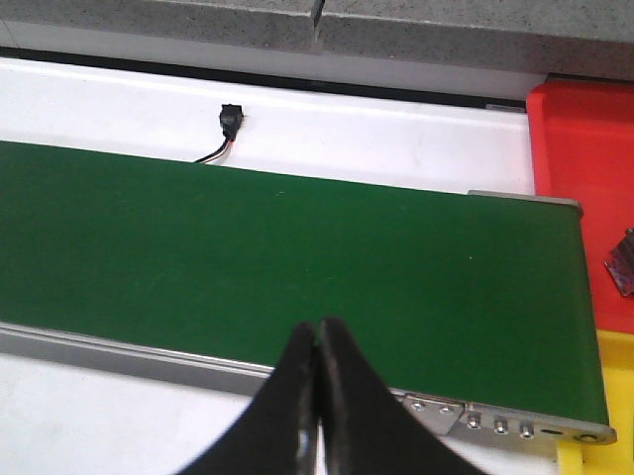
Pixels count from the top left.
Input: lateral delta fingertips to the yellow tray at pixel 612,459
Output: Right 18.8cm
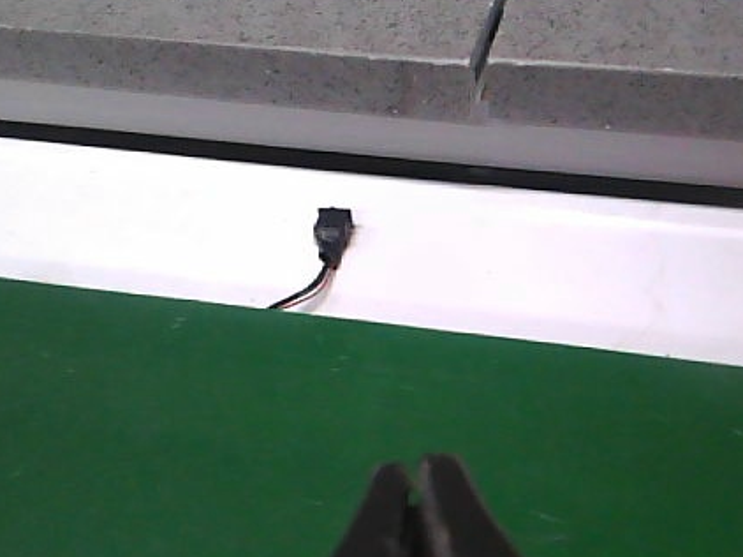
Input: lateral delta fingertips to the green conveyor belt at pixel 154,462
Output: Left 10.6cm
